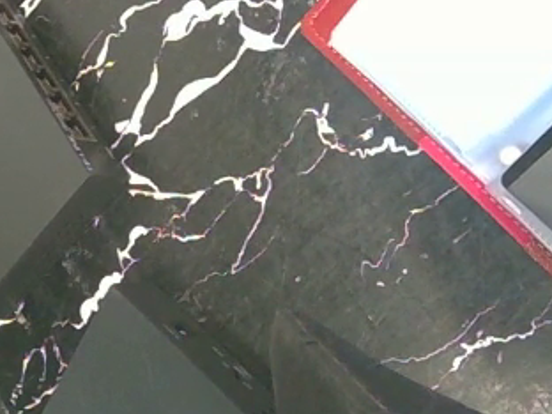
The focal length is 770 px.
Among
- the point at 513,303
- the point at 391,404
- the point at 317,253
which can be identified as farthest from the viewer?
the point at 317,253

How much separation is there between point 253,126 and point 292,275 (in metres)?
0.06

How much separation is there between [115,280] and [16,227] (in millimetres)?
47

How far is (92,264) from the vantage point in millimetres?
318

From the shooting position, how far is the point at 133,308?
0.902 feet

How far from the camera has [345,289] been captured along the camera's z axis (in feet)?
0.86

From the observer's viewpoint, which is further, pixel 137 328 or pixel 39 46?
pixel 39 46

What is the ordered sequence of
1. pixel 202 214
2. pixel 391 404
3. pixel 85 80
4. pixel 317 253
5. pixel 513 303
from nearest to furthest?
pixel 391 404, pixel 513 303, pixel 317 253, pixel 202 214, pixel 85 80

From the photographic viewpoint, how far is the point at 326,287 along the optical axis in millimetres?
266

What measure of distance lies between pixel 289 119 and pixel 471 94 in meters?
0.06

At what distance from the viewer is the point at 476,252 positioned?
0.24m

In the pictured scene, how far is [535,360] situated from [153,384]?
0.402ft

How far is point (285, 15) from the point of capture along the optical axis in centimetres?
27.6

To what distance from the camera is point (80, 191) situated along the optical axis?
29.4 centimetres

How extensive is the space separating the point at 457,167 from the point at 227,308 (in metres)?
0.10

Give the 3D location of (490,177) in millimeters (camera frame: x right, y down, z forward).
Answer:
(59, -8, 231)

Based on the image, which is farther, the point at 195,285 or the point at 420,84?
the point at 195,285

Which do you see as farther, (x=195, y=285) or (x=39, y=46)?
(x=39, y=46)

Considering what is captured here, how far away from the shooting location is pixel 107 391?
11.00 inches

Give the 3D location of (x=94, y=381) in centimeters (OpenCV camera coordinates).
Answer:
(-6.9, 6.6, 28.2)

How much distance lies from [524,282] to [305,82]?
0.10 meters

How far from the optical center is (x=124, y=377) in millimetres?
275

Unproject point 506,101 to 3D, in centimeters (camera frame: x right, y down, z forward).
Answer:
(6.3, -2.9, 23.0)
